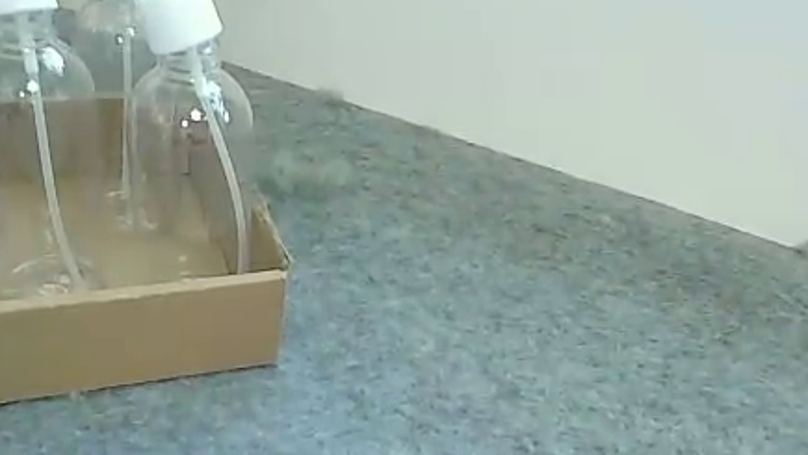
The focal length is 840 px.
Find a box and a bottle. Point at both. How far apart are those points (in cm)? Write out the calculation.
Box: pixel (140, 331), depth ≈ 26.8 cm
Bottle: pixel (194, 114), depth ≈ 25.9 cm
Offset in the image plane ≈ 7.0 cm
Depth offset = 26.8 − 25.9 = 0.9 cm
Total distance = √(offset in the image plane² + depth offset²) = √(7.0² + 0.9²) = 7.1 cm
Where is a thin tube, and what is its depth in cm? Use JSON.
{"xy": [25, 28], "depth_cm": 25.5}
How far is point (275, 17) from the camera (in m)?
0.483
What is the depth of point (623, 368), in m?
0.332
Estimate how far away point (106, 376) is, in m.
0.277
